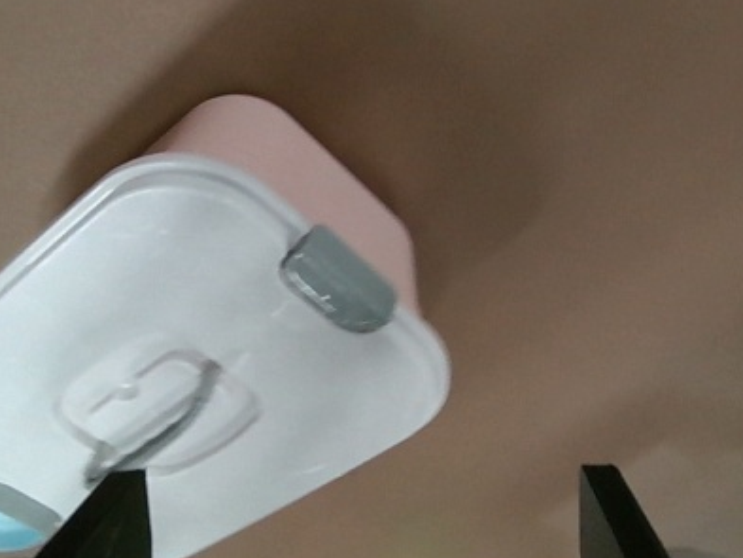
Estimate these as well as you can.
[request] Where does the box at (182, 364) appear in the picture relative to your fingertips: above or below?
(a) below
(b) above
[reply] b
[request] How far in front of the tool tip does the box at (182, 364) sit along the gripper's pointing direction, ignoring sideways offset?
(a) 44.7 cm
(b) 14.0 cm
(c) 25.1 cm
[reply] c
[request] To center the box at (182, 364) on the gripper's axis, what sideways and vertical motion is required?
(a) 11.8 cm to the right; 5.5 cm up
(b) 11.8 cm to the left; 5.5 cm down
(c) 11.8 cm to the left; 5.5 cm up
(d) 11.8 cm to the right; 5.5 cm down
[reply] b
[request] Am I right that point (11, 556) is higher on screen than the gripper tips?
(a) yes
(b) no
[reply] b
